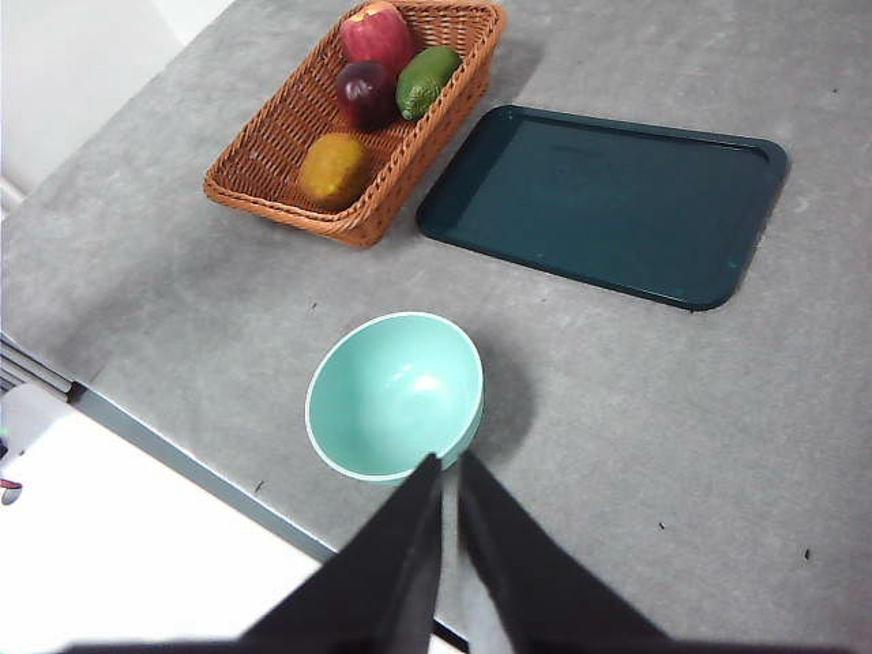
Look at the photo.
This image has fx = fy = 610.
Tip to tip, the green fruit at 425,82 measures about 0.074 meters.
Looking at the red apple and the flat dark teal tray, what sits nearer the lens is the flat dark teal tray.
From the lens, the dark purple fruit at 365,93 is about 0.579 meters away.
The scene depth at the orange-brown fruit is 0.532 meters.
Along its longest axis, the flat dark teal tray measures 0.268 meters.
